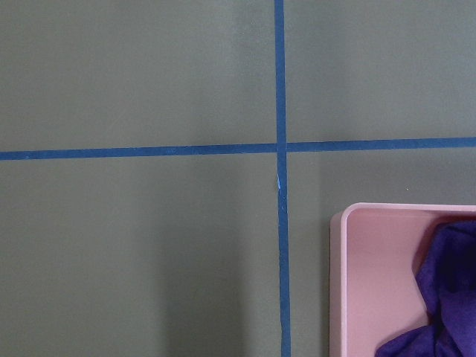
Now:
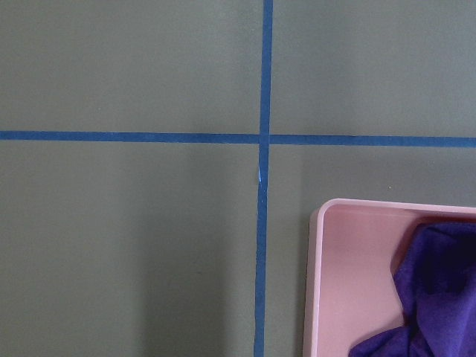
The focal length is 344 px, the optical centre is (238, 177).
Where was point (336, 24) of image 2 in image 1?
[346, 34]
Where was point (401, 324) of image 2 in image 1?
[426, 323]
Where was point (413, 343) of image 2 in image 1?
[438, 341]
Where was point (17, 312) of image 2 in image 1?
[51, 325]
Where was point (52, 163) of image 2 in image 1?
[79, 180]
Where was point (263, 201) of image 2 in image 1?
[283, 207]
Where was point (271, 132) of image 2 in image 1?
[288, 141]
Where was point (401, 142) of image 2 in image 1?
[416, 144]
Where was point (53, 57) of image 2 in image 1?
[75, 79]
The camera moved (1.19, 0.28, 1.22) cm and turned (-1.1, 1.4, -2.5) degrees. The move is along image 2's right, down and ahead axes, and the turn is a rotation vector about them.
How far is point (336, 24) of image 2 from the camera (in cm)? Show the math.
Same point in image 1: (346, 34)
Lens distortion: small
With the camera's turn undone = (346, 34) rotated by (1.1, -1.4, 2.5) degrees = (344, 32)
Parallax in x = 344 - 336 = 8 px, too small to triangulate
Estimated depth ≈ 36.1 cm
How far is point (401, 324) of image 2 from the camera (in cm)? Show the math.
Same point in image 1: (426, 323)
Lens distortion: small
With the camera's turn undone = (426, 323) rotated by (1.1, -1.4, 2.5) degrees = (408, 321)
Parallax in x = 408 - 401 = 7 px, too small to triangulate
Estimated depth ≈ 33.5 cm
